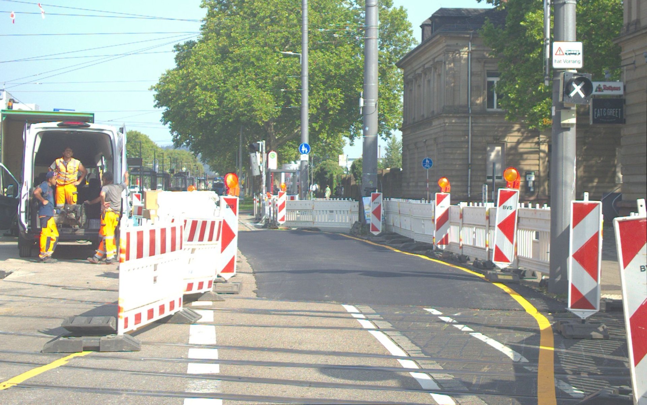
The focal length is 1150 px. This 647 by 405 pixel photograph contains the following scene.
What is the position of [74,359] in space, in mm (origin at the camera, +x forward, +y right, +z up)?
(9375, -2004, -1294)

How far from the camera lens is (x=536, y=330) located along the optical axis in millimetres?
11513

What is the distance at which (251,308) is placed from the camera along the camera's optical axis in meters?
13.3

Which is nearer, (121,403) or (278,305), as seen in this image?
(121,403)

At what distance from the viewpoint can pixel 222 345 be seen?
10.2m

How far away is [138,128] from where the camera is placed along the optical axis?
22.7 m

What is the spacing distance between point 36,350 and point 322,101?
67.6 metres

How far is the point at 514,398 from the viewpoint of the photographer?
7960 millimetres

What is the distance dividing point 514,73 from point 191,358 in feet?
163

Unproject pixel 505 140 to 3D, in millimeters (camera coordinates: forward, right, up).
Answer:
(63217, 10111, 3153)

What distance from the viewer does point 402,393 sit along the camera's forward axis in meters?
8.08

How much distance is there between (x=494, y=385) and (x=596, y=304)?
118 inches

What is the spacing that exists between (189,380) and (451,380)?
1.93 metres

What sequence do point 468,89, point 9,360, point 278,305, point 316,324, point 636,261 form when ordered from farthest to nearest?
point 468,89 → point 278,305 → point 316,324 → point 9,360 → point 636,261

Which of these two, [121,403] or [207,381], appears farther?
[207,381]

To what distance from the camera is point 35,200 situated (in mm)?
22244

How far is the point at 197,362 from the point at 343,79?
234 feet

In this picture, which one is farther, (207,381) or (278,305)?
(278,305)

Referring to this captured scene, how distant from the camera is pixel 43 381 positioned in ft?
27.5

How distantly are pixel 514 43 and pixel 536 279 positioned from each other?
4244cm

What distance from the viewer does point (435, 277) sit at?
650 inches

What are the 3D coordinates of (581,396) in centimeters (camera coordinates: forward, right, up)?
(806, 182, -137)

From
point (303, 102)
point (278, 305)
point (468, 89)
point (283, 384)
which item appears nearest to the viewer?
point (283, 384)
